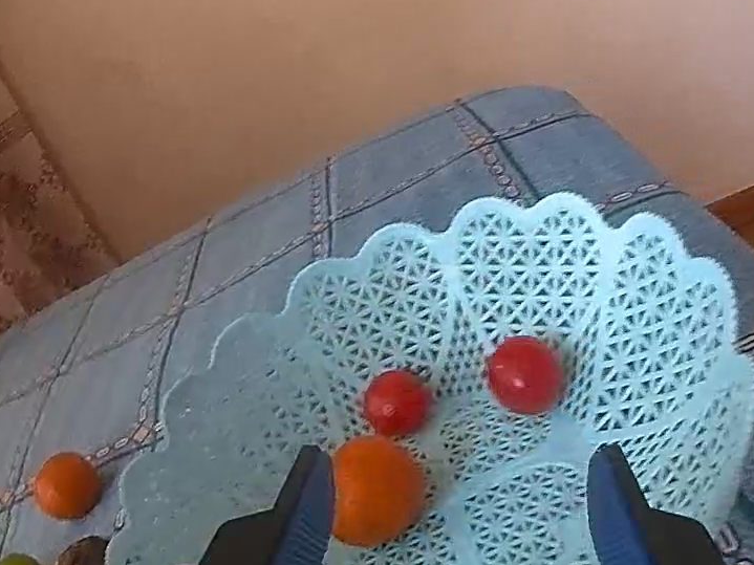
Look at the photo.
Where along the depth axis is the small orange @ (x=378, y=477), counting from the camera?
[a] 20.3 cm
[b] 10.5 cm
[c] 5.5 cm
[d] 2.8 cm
[a]
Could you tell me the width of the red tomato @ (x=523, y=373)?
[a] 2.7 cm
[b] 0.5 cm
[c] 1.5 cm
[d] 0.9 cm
[a]
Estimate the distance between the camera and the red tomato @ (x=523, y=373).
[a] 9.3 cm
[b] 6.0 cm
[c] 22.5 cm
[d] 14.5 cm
[c]
